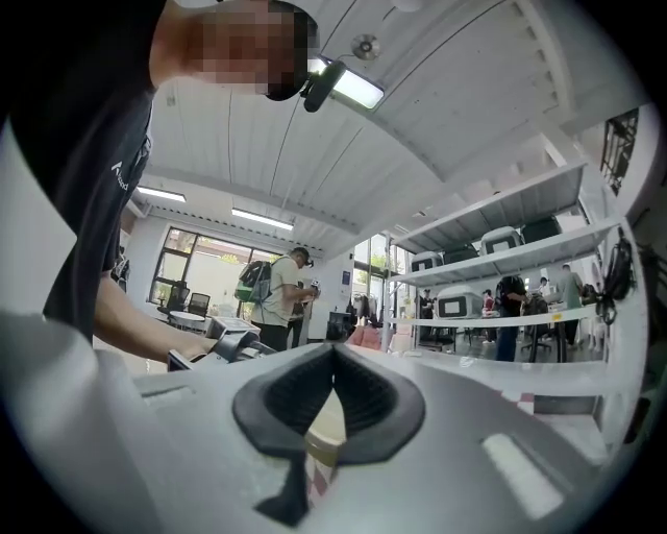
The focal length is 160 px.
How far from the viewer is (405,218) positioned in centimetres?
268.0

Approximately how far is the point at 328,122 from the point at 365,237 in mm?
2402

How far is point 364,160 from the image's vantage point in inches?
77.77

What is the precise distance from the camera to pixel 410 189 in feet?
7.713

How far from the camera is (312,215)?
10.403 ft

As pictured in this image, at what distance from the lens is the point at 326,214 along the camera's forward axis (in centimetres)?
330.6

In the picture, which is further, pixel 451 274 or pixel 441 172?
pixel 441 172

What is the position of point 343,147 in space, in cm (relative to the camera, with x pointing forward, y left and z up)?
(181.5, -10.9, 157.2)

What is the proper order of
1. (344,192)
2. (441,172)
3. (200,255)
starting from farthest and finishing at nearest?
1. (200,255)
2. (344,192)
3. (441,172)

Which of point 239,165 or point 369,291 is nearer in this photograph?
point 239,165

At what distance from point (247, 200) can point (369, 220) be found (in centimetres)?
266.1

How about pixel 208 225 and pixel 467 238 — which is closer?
pixel 467 238

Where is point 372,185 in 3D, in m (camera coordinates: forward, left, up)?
(2.412, -0.619, 1.331)

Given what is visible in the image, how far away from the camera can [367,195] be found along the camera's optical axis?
104.79 inches

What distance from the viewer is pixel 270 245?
4.461m

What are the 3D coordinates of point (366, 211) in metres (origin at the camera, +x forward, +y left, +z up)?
(3.075, -0.632, 1.102)

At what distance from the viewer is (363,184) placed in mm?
2419

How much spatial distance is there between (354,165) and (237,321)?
2.444 meters

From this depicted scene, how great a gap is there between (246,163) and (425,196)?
2934 millimetres

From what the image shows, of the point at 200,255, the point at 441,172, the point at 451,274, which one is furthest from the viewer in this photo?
the point at 200,255

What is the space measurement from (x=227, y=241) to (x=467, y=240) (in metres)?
5.317

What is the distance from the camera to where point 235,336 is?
0.218 meters

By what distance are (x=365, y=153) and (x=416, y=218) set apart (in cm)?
217.5
